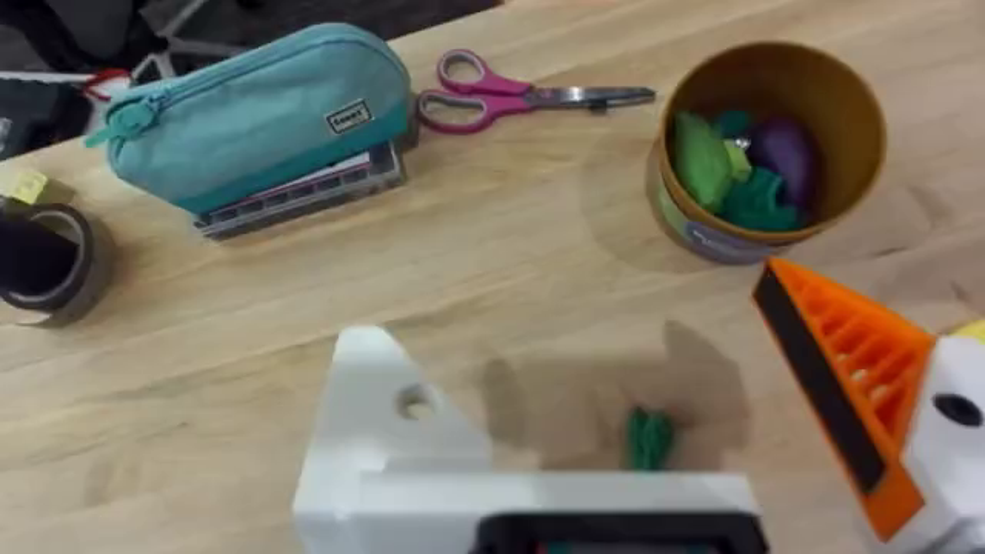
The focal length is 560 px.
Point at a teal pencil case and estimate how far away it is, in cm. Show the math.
Pixel: (253, 114)
Endpoints: (229, 58), (273, 186)
Span in the image = √((273 − 229)² + (186 − 58)²) = 135 px
Physical span ≈ 11.0 cm
Distance from the camera = focal length × physical span ÷ span in the image = 560 × 11.0 ÷ 135 = 45.6 cm
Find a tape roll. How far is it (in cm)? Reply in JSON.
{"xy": [43, 263], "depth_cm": 51.2}
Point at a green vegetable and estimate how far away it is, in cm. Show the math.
Pixel: (650, 439)
Endpoints: (627, 438), (673, 438)
Span in the image = 673 − 627 = 46 px
Physical span ≈ 3.4 cm
Distance from the camera = focal length × physical span ÷ span in the image = 560 × 3.4 ÷ 46 = 41.4 cm
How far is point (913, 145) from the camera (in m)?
0.477
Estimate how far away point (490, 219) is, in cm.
51.2
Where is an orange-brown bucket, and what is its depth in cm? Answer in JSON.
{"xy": [770, 146], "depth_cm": 43.6}
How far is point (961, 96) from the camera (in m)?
0.485
